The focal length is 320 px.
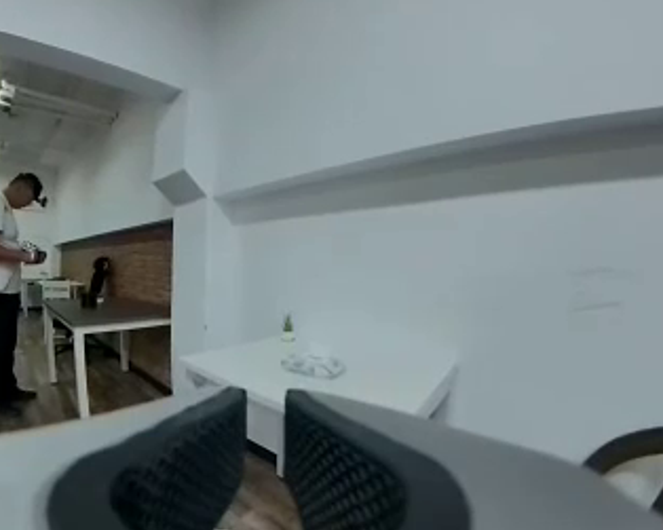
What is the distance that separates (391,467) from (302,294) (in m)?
1.494

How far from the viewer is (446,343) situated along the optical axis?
3.868 ft

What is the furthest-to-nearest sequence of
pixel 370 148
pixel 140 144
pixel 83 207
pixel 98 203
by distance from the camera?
pixel 83 207, pixel 98 203, pixel 140 144, pixel 370 148

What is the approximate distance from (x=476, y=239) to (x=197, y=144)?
1507 mm

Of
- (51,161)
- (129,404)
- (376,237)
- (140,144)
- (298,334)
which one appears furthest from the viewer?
(51,161)

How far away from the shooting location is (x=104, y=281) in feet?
10.766

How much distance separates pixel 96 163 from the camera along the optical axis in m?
3.344

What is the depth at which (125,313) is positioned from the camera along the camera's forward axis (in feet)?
6.426

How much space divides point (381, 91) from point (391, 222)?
518 millimetres

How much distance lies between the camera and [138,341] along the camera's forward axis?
8.793ft

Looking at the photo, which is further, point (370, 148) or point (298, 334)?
point (298, 334)

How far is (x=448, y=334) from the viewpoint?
3.858ft

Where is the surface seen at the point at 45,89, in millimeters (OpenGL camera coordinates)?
(-3658, 2270, -2691)

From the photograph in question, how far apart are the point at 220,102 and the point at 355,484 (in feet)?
6.663

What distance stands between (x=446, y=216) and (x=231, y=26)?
5.840 ft

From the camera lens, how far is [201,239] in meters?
1.719

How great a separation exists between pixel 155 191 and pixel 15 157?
17.005 feet

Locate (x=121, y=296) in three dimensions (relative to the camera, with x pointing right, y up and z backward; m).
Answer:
(-2.269, -0.397, -2.987)

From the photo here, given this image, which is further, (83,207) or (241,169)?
(83,207)

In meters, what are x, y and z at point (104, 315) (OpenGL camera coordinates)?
(-1.523, -0.385, -1.812)

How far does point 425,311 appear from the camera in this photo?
1.223 metres

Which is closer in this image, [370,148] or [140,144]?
[370,148]

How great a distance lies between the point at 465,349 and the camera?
1.141m
